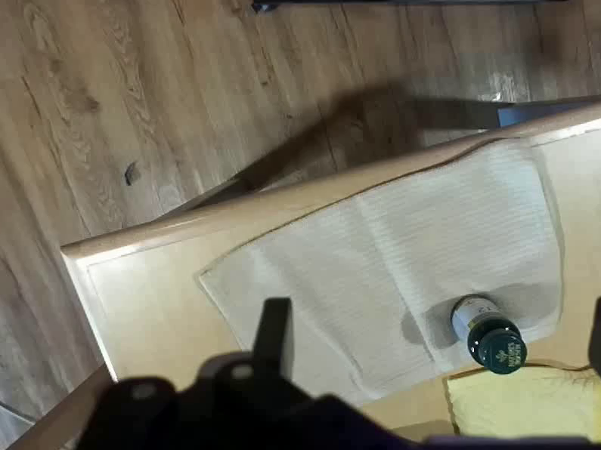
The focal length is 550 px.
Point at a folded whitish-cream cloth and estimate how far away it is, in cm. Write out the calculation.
Location: (399, 272)
Opposite edges: (238, 342), (557, 226)
Apparent size = √((557 − 238)² + (342 − 226)²) = 339 px
Physical size ≈ 35.2 cm
Depth = focal length × physical size ÷ apparent size = 550 × 35.2 ÷ 339 = 57.1 cm
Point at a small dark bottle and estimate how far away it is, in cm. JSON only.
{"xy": [487, 334], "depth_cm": 49.8}
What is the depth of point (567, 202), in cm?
56.9
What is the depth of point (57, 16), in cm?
126.5
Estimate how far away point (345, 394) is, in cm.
61.3
